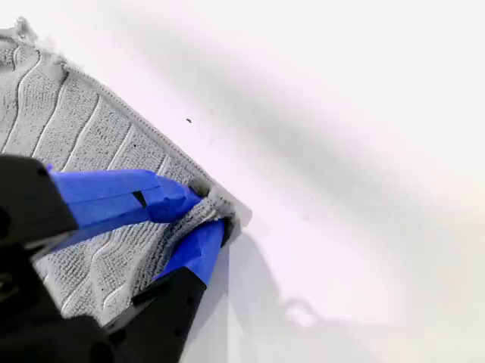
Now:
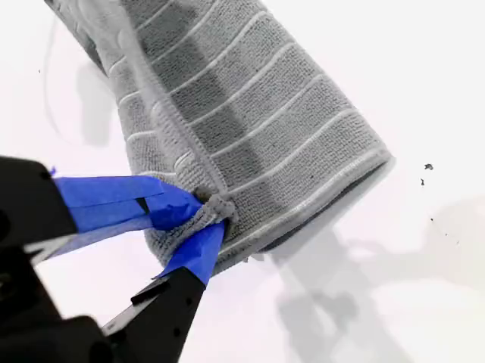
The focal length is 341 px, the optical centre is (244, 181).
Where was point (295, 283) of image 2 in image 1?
out of view
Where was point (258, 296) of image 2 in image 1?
out of view
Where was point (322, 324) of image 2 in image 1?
out of view
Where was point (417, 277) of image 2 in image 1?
out of view
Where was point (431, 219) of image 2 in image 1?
out of view
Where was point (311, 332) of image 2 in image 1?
out of view
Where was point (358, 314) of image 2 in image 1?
out of view
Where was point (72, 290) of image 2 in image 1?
out of view
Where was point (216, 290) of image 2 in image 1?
out of view
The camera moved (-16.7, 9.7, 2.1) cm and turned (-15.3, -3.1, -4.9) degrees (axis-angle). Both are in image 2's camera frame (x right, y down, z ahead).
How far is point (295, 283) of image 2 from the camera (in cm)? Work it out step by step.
In image 1: out of view, so can't triangulate
Estimated depth ≈ 24.4 cm
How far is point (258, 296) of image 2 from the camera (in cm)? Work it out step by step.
In image 1: out of view, so can't triangulate
Estimated depth ≈ 26.1 cm
